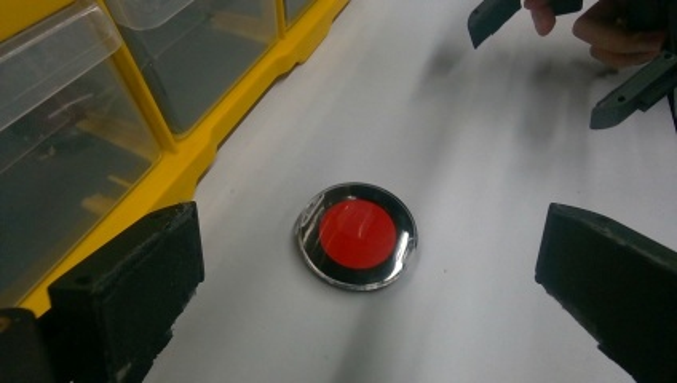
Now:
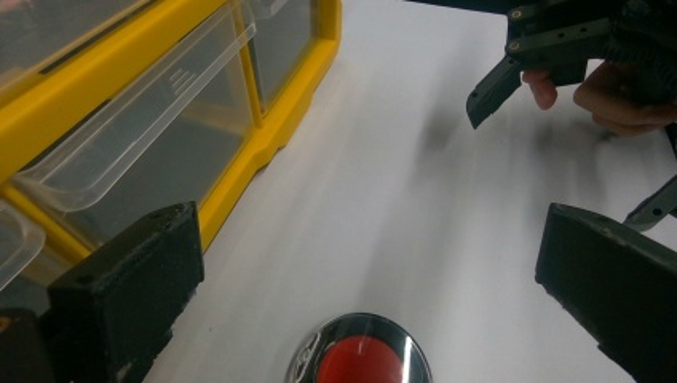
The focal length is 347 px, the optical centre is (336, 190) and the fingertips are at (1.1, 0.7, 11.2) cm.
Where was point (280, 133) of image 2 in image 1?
[300, 45]
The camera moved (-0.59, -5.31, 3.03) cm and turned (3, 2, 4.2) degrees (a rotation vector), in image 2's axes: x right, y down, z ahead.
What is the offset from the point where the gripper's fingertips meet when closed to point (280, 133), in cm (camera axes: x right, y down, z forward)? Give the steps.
Same point in image 1: (300, 45)
Lens distortion: small
Corrected for the turn = (300, 45) rotated by (-3, -2, -4.2) degrees = (279, 69)
Disparity in y = 69 - 133 = -64 px
Pixels from centre = 69 - 190 = -121 px
Depth = (focal length * move down - pixels from centre * move ahead) / disparity = (347 * (-5.31) - (-121) * 3.03) / (-64) = (-1842.57 - (-366.63)) / (-64) = -1475.94 / (-64) = 23.1 cm
Right of the camera = (x - centre x) * depth / focal length = (280 - 336) * 23.1 / 347 = -3.7 cm
Down from the camera = (y - centre y) * depth / focal length = (133 - 190) * 23.1 / 347 = -3.8 cm
From the fingertips = (right, down, depth) - fingertips = (-3.7, -3.8, 23.1) - (1.1, 0.7, 11.2) = (-4.8, -4.5, 11.9) cm
Is that point where the fingertips would close? no
